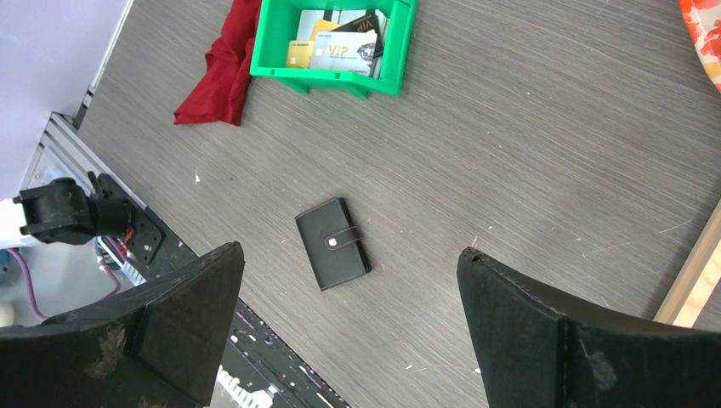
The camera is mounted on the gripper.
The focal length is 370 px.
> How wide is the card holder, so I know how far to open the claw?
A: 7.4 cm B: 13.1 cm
A: 7.4 cm
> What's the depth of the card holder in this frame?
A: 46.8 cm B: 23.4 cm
A: 46.8 cm
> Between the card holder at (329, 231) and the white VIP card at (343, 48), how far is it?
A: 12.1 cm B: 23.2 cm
B: 23.2 cm
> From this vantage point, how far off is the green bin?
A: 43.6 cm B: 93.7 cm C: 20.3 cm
A: 43.6 cm
